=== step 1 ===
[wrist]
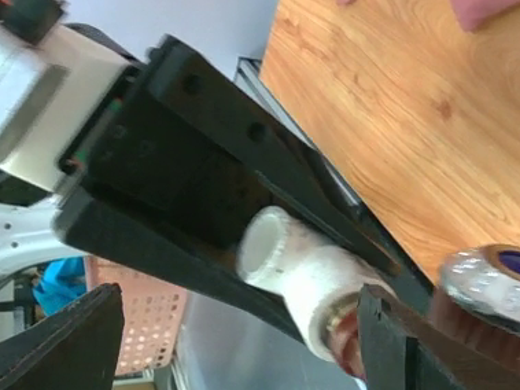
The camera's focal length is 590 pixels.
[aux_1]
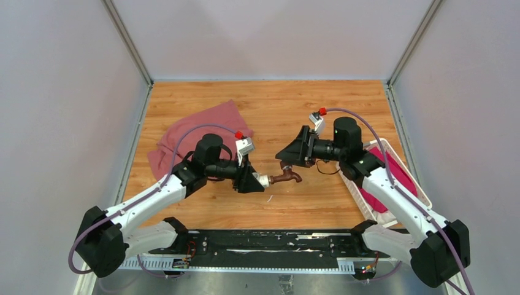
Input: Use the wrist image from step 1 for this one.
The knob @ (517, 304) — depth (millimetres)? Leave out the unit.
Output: 155
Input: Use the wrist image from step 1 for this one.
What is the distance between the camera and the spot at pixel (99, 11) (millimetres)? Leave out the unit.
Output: 722
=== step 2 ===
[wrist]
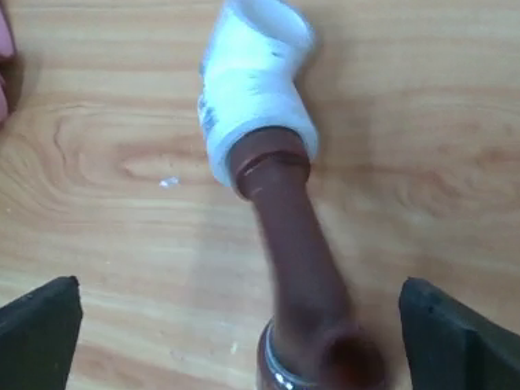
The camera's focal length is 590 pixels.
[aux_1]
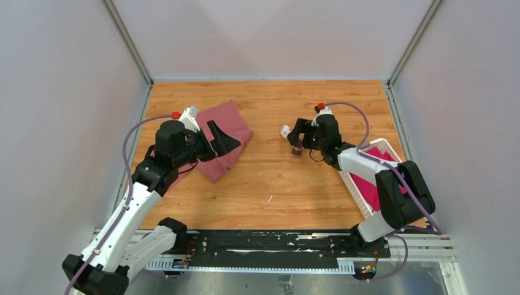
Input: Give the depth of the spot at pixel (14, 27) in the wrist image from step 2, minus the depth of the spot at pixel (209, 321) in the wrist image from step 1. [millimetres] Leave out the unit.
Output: -606
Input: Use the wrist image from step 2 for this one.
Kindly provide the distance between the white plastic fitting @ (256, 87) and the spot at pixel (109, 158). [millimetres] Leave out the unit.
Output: 103
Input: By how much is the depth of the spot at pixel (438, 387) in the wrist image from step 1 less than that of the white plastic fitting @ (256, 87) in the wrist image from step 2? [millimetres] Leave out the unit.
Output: 116
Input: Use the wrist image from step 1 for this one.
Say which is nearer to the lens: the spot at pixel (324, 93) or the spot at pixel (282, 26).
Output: spot at pixel (324, 93)
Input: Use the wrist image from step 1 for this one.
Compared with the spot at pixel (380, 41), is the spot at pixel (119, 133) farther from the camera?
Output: nope
